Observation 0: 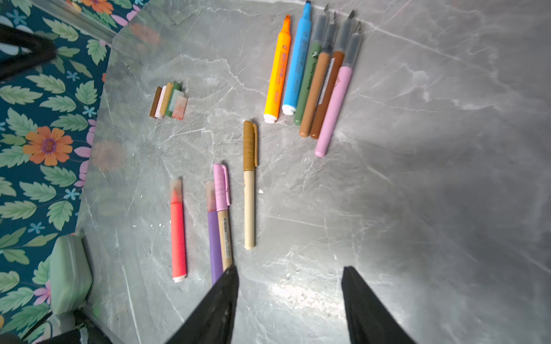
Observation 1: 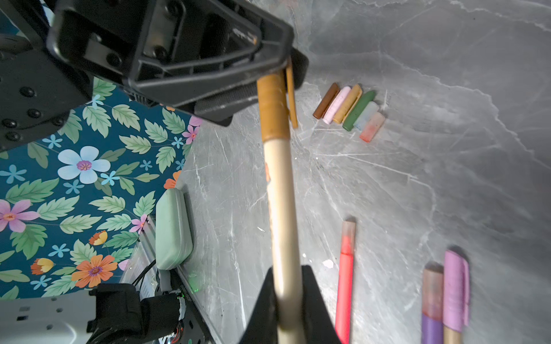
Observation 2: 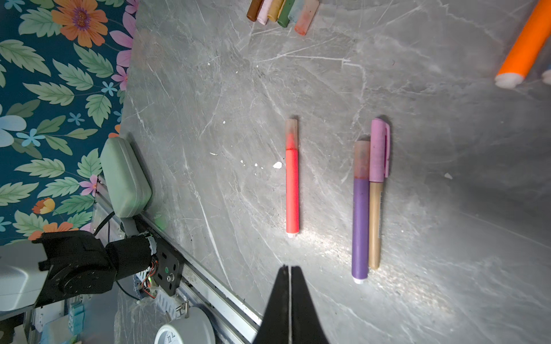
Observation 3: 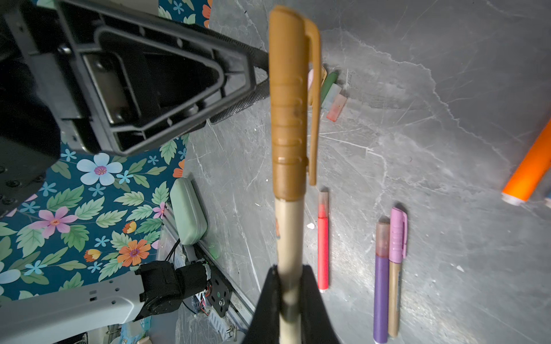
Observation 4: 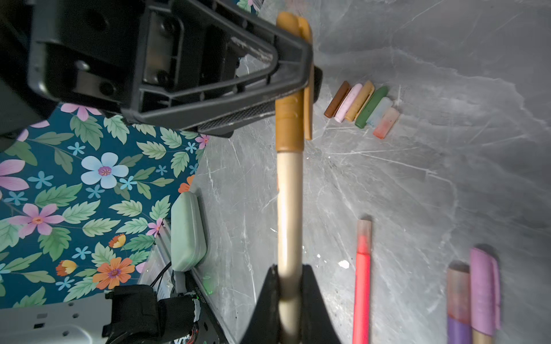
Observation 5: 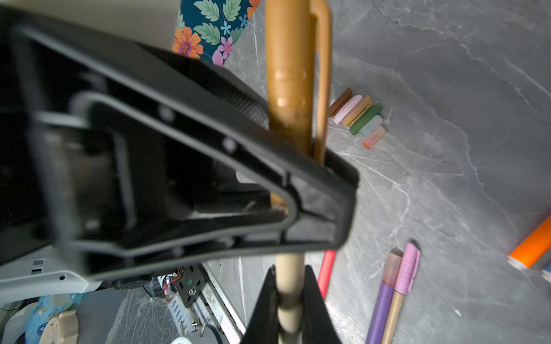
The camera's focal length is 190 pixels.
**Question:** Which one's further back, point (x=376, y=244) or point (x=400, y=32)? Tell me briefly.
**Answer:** It would be point (x=400, y=32).

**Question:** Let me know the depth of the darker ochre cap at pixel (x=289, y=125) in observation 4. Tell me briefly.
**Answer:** Looks like 8.1 cm.

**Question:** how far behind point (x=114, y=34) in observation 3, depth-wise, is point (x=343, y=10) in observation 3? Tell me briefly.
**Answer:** Estimated 20.3 cm.

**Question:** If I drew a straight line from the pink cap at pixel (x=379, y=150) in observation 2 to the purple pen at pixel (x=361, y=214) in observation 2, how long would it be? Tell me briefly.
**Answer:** Somewhere around 6.1 cm.

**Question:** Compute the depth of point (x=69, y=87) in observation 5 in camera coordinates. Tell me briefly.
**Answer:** Roughly 4.4 cm from the viewpoint.

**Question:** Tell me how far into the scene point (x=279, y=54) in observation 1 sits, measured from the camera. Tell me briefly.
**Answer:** That's 8.1 cm.

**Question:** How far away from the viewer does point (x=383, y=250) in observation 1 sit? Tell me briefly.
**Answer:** Maybe 21.6 cm.

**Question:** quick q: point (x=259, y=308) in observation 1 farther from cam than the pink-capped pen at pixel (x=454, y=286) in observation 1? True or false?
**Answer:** False

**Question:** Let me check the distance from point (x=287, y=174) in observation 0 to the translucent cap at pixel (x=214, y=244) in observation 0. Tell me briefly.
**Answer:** It's about 11.8 cm.

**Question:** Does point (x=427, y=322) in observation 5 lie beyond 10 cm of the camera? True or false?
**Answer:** True

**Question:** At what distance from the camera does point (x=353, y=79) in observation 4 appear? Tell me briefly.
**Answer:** 30.5 cm, roughly.

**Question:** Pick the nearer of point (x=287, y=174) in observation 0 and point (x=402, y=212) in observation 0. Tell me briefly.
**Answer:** Point (x=402, y=212) in observation 0, I think.

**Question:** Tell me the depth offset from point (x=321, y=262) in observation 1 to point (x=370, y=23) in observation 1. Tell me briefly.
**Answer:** Roughly 5.6 cm farther from the camera.

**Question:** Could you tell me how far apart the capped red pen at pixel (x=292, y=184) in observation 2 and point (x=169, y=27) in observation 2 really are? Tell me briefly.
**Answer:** Roughly 40.7 cm in a straight line.

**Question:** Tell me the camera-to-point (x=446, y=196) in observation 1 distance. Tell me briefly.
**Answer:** Maybe 19.7 cm.

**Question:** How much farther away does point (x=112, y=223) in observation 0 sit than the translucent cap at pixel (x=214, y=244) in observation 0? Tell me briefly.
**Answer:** Something like 19.0 cm.

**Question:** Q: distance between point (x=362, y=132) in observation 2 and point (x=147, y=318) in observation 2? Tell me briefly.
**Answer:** roughly 51.5 cm

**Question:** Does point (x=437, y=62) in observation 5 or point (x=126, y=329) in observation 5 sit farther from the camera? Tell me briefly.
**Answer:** Point (x=126, y=329) in observation 5 is the farther one.

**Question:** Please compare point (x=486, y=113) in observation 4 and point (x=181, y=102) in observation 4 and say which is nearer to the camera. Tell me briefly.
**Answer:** Point (x=181, y=102) in observation 4, by the look of it.

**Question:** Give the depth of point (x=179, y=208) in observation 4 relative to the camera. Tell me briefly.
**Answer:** 46.8 cm or so.

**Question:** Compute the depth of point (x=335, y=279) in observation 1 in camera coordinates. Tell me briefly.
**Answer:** Approximately 23.6 cm.

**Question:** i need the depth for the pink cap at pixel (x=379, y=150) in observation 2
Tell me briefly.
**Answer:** Somewhere near 18.7 cm.

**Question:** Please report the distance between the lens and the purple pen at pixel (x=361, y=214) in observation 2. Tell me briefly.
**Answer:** Around 19.2 cm.

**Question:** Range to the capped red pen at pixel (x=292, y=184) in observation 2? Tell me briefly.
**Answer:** Around 23.2 cm.

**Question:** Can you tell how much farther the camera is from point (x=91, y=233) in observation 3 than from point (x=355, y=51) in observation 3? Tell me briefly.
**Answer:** By about 27.6 cm.

